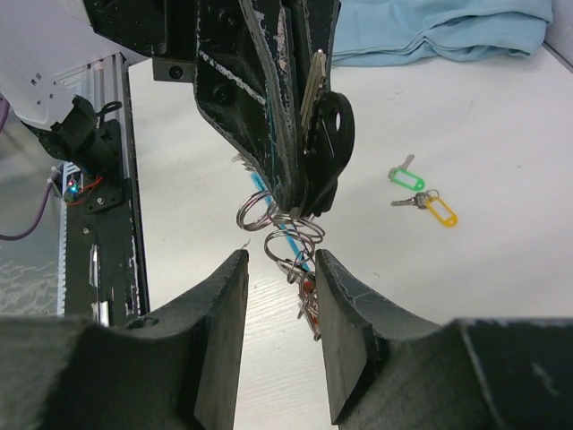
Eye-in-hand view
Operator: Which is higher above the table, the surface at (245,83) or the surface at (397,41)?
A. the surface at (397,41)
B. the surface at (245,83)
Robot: B. the surface at (245,83)
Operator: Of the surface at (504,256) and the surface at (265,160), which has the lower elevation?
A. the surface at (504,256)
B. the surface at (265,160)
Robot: A. the surface at (504,256)
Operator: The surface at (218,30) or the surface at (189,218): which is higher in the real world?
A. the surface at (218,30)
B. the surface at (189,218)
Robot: A. the surface at (218,30)
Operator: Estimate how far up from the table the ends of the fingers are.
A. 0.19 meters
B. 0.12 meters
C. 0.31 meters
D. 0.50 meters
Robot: C. 0.31 meters
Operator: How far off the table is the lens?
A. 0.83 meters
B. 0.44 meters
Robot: B. 0.44 meters
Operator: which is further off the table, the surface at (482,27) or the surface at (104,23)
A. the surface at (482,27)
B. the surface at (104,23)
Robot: B. the surface at (104,23)
